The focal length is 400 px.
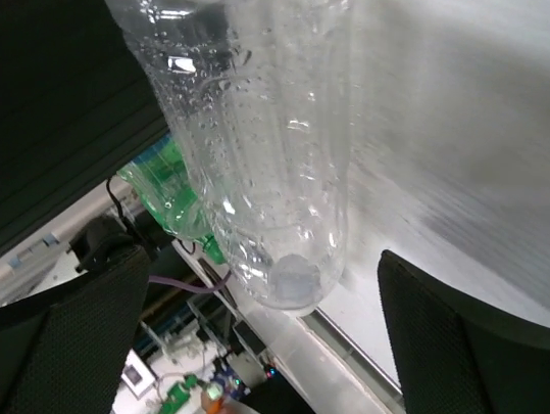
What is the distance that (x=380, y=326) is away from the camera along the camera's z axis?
0.267m

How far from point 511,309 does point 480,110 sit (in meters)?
0.082

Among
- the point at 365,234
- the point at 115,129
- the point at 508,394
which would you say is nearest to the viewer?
the point at 508,394

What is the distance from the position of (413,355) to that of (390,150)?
0.073 meters

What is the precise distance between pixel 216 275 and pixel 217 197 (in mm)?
630

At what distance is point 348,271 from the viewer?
251mm

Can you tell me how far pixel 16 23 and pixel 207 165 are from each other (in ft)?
0.255

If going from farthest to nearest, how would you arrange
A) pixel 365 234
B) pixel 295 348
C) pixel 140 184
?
pixel 295 348
pixel 140 184
pixel 365 234

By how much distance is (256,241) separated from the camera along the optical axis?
0.527ft

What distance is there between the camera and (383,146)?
0.486ft

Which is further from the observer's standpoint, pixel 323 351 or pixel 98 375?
pixel 323 351

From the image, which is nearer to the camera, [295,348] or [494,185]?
[494,185]

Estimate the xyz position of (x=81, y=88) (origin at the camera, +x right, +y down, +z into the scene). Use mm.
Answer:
(-75, -46, 155)

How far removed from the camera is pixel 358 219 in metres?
0.199

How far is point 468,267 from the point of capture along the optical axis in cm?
15.1

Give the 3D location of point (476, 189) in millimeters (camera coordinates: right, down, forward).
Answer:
(63, -5, 124)

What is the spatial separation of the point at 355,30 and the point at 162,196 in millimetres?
264

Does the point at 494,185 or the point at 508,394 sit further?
the point at 494,185

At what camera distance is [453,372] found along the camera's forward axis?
80 mm

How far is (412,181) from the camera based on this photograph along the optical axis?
14.7 cm

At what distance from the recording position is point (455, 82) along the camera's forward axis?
107 mm

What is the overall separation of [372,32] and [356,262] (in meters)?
0.143

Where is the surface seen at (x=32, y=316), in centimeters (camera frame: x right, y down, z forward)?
(-5.1, 2.3, 8.4)
